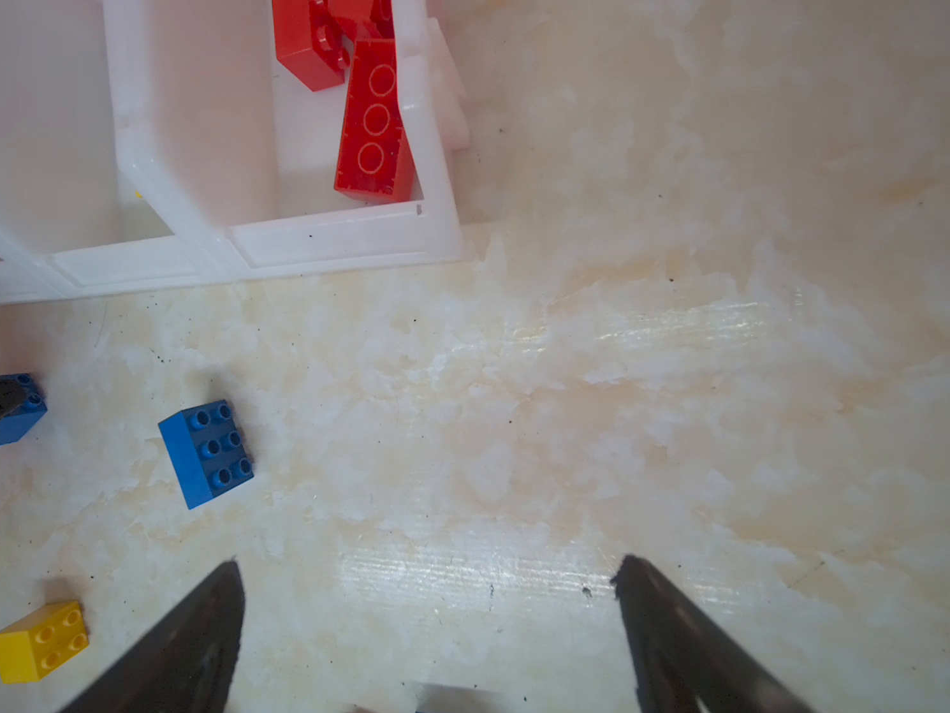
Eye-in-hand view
If I push the yellow brick at (44,639) from its right side, will it move away from the centre or toward the centre of the photo?
A) toward the centre
B) away from the centre
B
Suppose the blue lego at (201,435) gets bumped rightward in the photo. Does that move it toward the centre?
A) no
B) yes
B
Measuring in pixels up from the bottom edge of the photo, is the blue lego at (201,435) at a greater height than the red lego at (375,169)?
A) no
B) yes
A
Moving a pointer rightward across the image, is the blue lego at (201,435) reached after the yellow brick at (44,639)?
A) no
B) yes
B
